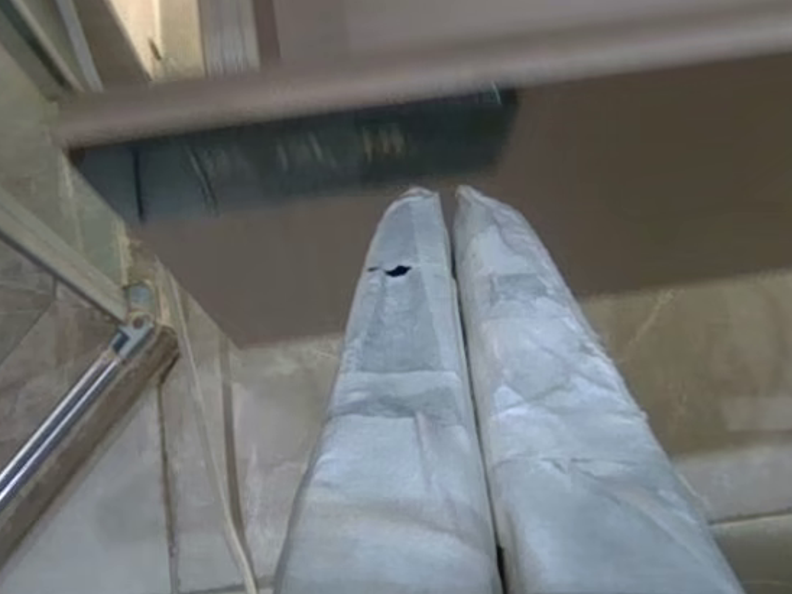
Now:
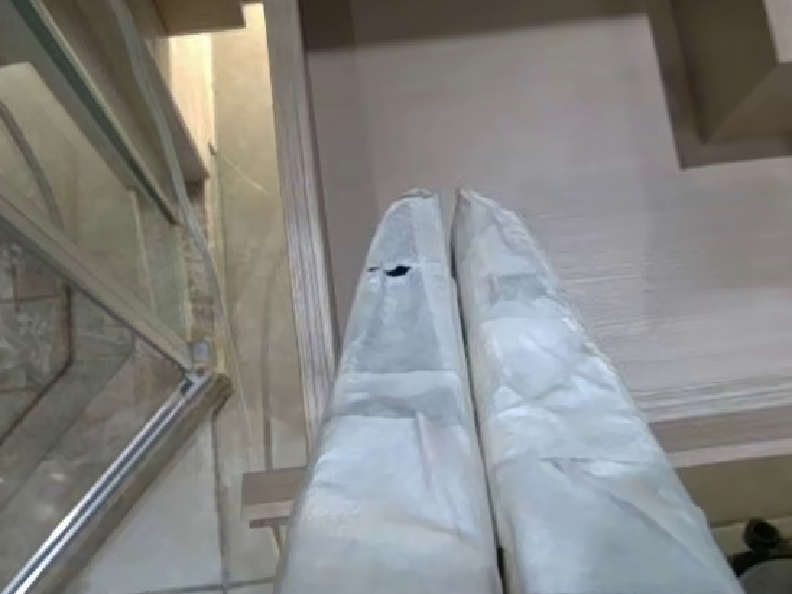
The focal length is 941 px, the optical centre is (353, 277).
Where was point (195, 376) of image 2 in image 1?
[132, 328]
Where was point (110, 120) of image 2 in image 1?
out of view
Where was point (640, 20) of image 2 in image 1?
out of view
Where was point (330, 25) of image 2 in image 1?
out of view
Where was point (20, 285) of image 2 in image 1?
out of view
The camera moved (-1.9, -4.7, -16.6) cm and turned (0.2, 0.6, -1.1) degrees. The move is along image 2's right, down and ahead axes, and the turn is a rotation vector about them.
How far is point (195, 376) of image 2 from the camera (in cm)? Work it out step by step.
In image 1: (132, 328)
Lens distortion: small
Corrected for the turn = (132, 328) rotated by (-0.2, -0.6, 1.1) degrees = (121, 327)
Parallax in x = 121 - 195 = -74 px
Pixels from centre = 121 - 353 = -232 px
Depth = (focal length * move right - pixels from centre * move ahead) / parallax = (941 * (-1.9) - (-232) * (-16.6)) / (-74) = (-1787.9 - 3851.2) / (-74) = -5639.1 / (-74) = 76.2 cm
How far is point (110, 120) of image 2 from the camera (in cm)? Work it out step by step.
In image 1: out of view, so can't triangulate
Depth ~ 59.5 cm
